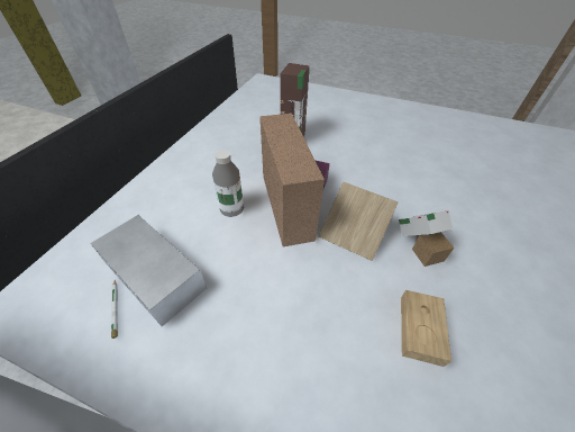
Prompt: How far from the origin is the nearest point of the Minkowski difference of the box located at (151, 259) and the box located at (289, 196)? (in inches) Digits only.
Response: 6.7

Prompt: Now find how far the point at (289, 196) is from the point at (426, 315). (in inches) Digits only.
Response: 11.9

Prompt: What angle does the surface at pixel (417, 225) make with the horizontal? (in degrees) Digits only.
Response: 90

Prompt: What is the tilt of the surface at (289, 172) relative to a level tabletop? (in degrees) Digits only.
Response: 0

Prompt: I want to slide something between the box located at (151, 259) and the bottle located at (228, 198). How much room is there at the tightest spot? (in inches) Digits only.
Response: 5.6

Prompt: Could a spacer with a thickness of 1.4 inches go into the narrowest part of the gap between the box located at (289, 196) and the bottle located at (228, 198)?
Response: Yes

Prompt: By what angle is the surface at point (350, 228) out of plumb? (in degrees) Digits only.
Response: 55

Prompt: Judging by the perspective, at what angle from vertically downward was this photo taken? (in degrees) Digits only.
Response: 43

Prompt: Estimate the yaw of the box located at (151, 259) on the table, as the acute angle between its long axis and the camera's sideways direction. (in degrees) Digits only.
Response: 40

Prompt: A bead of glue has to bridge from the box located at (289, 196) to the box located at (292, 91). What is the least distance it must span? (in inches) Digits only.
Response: 5.0

